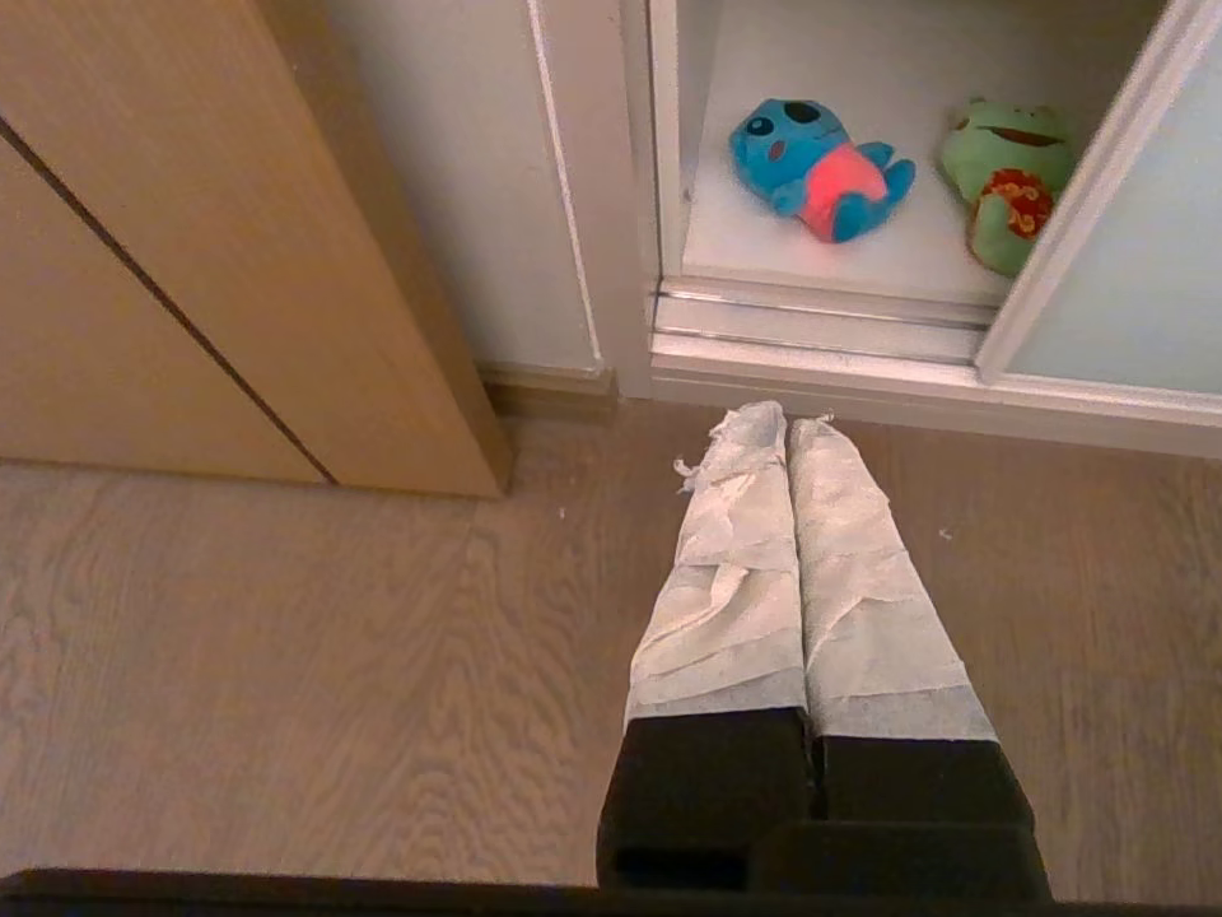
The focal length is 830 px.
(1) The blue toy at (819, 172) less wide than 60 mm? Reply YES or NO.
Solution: NO
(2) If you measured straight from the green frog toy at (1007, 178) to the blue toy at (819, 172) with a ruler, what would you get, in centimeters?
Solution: 18.1 cm
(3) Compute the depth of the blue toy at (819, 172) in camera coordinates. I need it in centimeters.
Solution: 78.0 cm
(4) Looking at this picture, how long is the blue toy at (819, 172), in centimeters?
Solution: 16.8 cm
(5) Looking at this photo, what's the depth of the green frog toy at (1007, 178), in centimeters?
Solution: 78.5 cm
